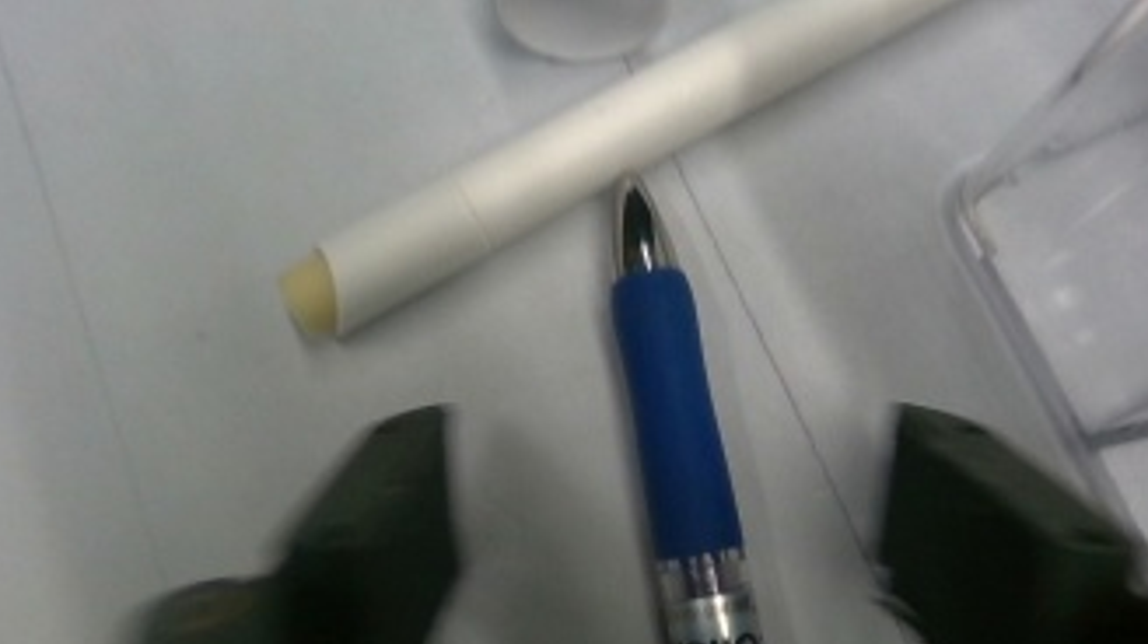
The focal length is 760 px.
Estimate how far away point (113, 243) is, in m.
0.12
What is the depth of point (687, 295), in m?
0.10
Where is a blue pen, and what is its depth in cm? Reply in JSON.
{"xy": [684, 470], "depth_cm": 9.9}
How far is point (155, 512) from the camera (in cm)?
10.9
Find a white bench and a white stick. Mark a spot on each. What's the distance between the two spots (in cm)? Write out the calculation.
White bench: pixel (124, 208), depth ≈ 11.7 cm
White stick: pixel (614, 131), depth ≈ 11.3 cm
Gap in the image plane ≈ 7.6 cm
Depth gap = 11.7 - 11.3 = 0.4 cm
Straight-line distance = √(gap in the image plane² + depth gap²) = √(7.6² + 0.4²) = 7.6 cm
